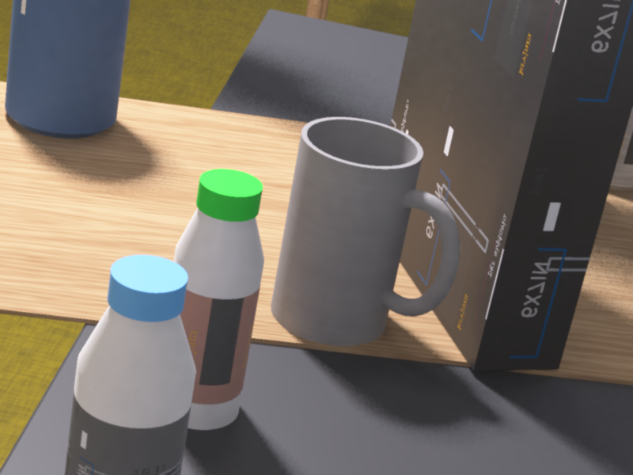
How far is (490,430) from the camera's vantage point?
77.6cm

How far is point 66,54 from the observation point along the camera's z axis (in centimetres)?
97.4

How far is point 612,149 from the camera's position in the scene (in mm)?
776

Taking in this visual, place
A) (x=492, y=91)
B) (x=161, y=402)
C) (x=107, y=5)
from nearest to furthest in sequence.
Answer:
(x=161, y=402)
(x=492, y=91)
(x=107, y=5)

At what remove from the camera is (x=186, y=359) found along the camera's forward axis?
0.586m

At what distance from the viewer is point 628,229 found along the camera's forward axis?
1.029 meters

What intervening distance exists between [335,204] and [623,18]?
6.92 inches

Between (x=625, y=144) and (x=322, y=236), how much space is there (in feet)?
1.165

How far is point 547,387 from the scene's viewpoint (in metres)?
0.825

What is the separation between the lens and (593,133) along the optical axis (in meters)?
0.768

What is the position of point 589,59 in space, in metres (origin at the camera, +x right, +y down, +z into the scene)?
(0.137, -0.089, 0.746)

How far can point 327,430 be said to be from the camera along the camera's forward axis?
0.750 meters

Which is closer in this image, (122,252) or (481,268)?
(481,268)

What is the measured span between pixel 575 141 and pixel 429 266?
0.148m

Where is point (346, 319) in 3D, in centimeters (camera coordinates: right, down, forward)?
(1.7, 4.5, 81.4)

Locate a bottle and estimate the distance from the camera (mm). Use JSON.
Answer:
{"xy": [134, 376], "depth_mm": 572}

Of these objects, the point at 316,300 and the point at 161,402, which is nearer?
the point at 161,402

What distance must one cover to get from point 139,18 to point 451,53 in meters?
2.481
